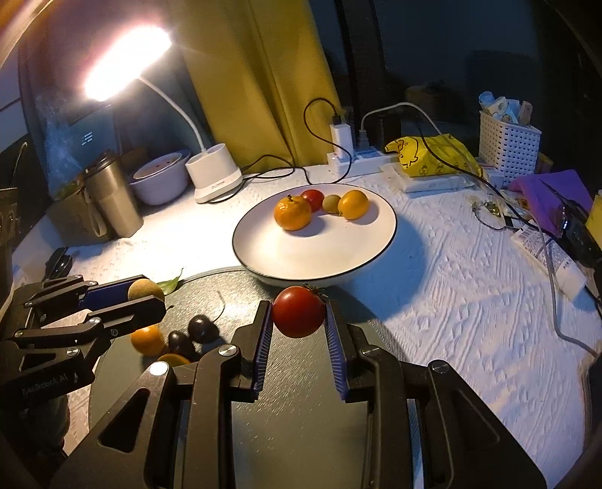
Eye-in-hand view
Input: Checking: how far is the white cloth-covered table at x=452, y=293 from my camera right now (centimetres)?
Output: 17.5 cm
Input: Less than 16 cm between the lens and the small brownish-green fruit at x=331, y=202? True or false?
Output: false
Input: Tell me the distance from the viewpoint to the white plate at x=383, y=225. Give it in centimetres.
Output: 23.6 cm
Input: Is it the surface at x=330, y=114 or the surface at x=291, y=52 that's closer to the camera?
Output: the surface at x=291, y=52
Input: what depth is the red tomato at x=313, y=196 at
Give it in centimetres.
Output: 29.0 cm
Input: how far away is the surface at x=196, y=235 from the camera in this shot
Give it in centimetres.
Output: 32.6 cm
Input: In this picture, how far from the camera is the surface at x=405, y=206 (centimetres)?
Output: 28.5 cm
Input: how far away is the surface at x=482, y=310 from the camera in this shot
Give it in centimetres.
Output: 15.1 cm
